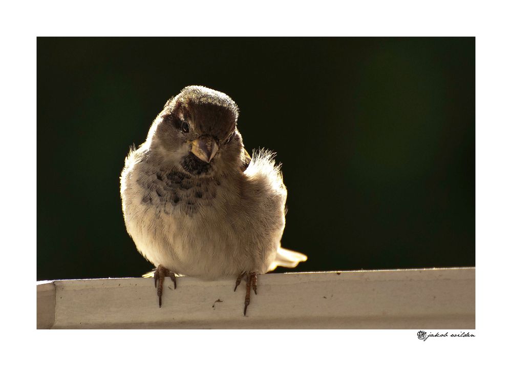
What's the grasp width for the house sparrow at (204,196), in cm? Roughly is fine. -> 7 cm.
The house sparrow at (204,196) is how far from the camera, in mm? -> 337 mm.
